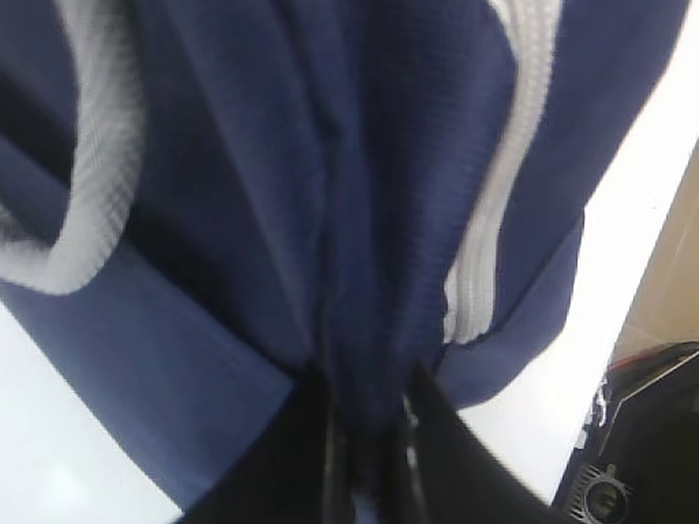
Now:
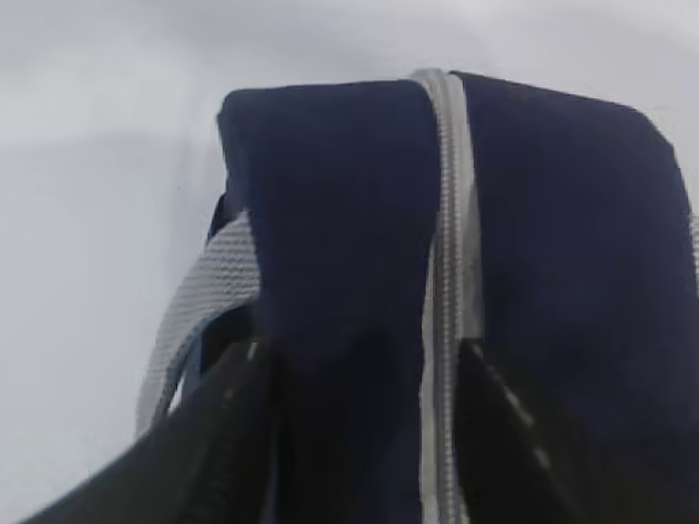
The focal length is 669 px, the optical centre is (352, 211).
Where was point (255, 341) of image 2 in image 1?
on the gripper
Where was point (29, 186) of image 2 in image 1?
out of view
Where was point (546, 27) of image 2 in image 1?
out of view
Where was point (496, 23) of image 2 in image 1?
out of view
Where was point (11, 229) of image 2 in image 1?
out of view
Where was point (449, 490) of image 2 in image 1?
moved
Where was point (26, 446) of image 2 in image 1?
out of view
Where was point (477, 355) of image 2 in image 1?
on the gripper
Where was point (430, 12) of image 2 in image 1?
out of view
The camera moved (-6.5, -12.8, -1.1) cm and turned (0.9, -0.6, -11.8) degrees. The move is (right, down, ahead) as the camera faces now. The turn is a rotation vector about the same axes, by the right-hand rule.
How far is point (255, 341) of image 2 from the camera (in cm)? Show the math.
Same point in image 1: it moves with the camera, so can't triangulate
Depth ≈ 11.4 cm
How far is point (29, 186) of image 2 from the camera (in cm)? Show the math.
Same point in image 1: out of view, so can't triangulate
Depth ≈ 36.5 cm
